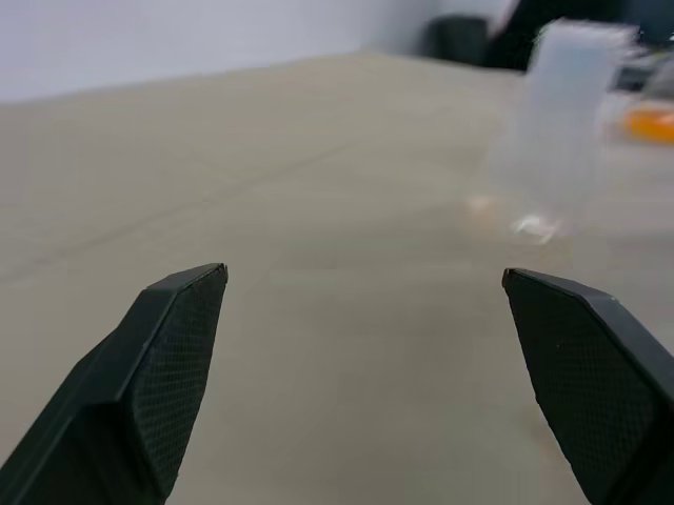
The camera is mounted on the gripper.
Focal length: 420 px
**How far is the spot at x=594, y=306 from where the picture was taken, in cm? Digits only.**
7.0

**What's the camera's distance to the spot at x=582, y=467, in cm? Digits only.**
7.1

**Could you work out the distance between the spot at x=582, y=467 and the spot at x=207, y=278, in cm? Digits only.**
7.9

